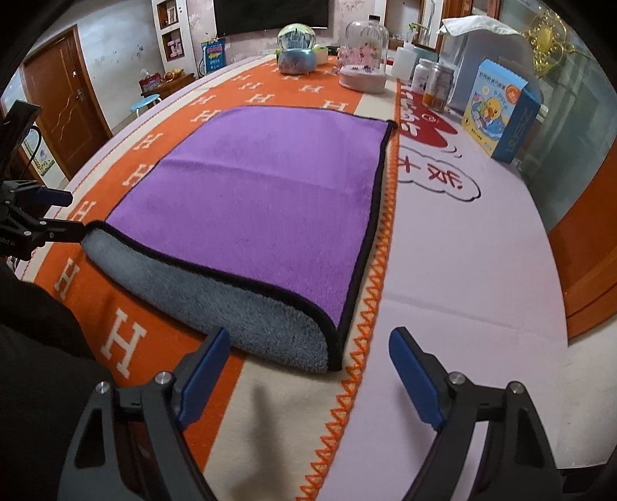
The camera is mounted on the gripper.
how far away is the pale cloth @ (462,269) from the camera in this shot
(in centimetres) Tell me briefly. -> 18.2 centimeters, roughly.
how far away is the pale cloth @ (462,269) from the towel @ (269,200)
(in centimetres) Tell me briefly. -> Just about 18.9 centimeters.
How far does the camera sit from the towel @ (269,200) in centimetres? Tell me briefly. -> Roughly 21.0 centimeters.
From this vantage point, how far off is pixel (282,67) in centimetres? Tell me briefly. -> Roughly 45.1 centimeters from the viewpoint.
